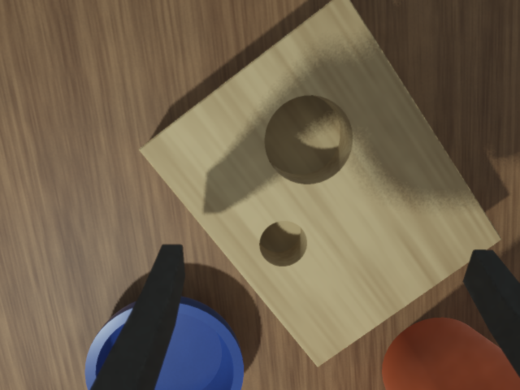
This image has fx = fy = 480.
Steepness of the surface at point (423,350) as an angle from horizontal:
83 deg
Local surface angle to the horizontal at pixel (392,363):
83 deg
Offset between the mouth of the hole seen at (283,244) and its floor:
0.016 meters
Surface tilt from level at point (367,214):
0 deg
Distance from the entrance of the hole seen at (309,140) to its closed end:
0.020 meters
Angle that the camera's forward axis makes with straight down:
14 deg
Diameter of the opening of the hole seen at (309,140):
0.033 meters
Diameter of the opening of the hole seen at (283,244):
0.019 meters
